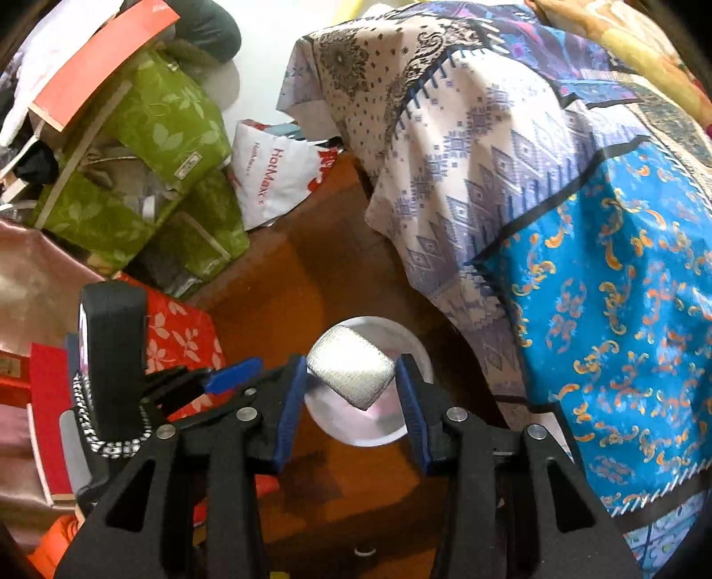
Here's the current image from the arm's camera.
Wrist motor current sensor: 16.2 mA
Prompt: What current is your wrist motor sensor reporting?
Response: My wrist motor current sensor reads 16.2 mA.

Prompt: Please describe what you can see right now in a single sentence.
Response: My gripper is holding a small silvery-white item over a pale bowl on a brown floor, with colourful patterned fabric to the right and bags and boxes to the left.

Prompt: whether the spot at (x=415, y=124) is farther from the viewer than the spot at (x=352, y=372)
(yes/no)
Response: yes

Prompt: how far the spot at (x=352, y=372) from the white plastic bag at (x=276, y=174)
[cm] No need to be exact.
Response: around 70 cm

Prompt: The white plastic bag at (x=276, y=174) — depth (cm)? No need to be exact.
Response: around 68 cm

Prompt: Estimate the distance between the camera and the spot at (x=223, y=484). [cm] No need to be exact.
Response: around 5 cm

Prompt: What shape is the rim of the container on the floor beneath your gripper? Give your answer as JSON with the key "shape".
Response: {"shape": "round"}

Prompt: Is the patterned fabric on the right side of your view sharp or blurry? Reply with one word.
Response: Sharp

